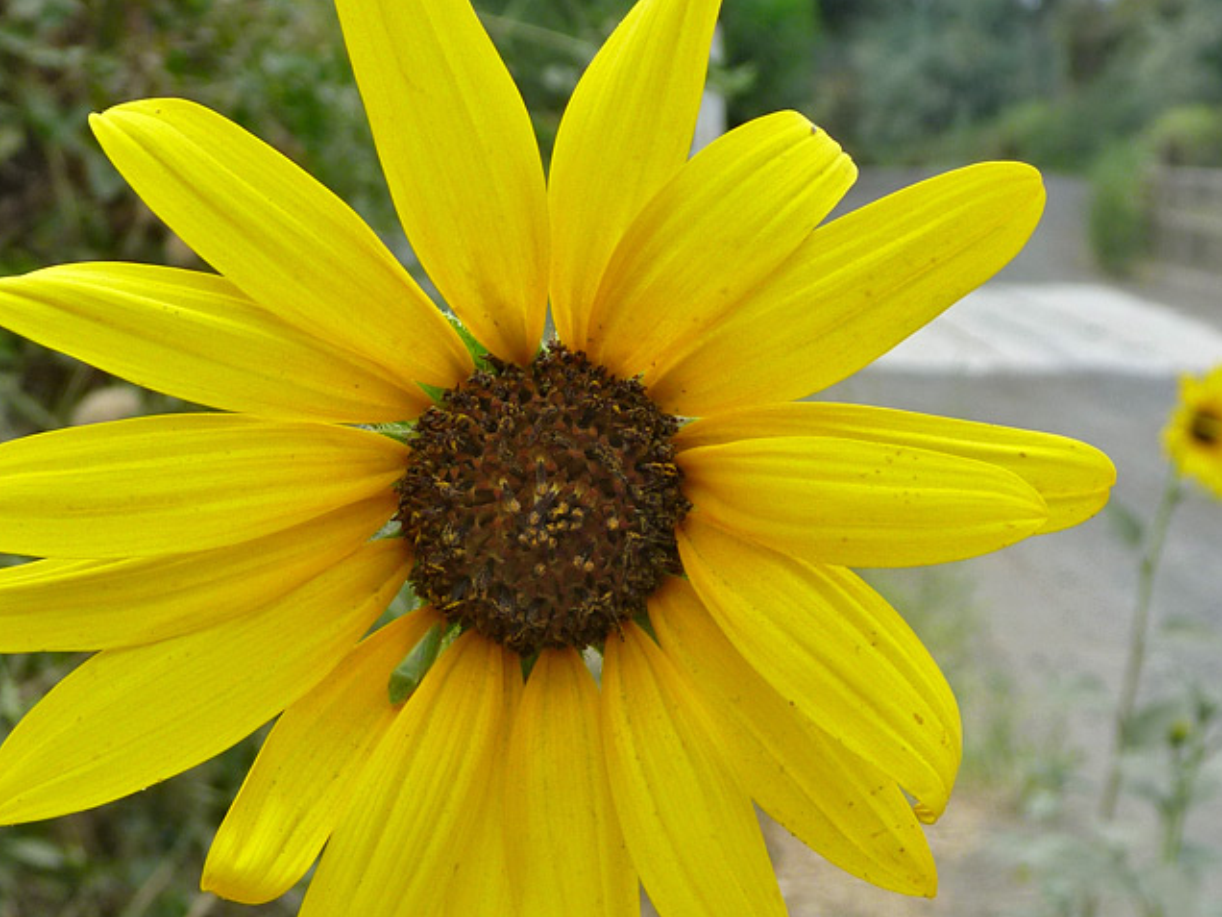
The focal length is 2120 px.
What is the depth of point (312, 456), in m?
0.163
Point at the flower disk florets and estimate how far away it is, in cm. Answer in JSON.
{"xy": [540, 502], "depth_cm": 16.7}
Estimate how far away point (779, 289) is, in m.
0.159
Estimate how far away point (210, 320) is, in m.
0.158
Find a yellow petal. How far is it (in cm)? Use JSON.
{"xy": [156, 487], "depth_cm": 15.8}
